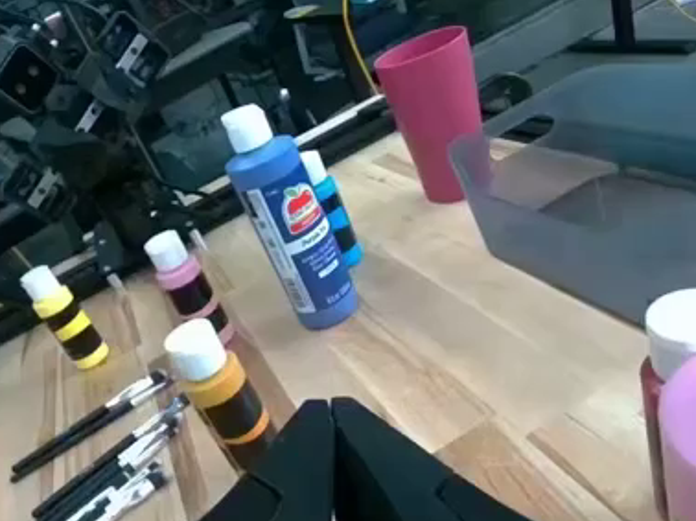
Could you tell me the side and height adjustment to line the gripper up with the blue bottle seen at (266,170)?
2.2 centimeters left; 1.1 centimeters up
Fingertips to the red cup, what's the distance?
around 42.3 centimeters
how far ahead along the gripper direction is the blue bottle seen at (266,170)
around 29.8 centimeters
